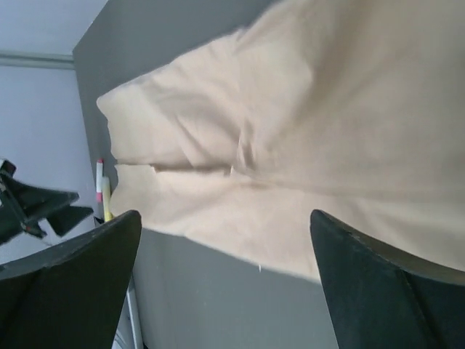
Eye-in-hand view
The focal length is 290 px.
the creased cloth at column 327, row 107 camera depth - 204 mm.
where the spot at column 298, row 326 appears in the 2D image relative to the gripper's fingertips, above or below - Below.
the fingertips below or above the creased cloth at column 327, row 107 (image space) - Below.
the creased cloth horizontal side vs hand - Right.
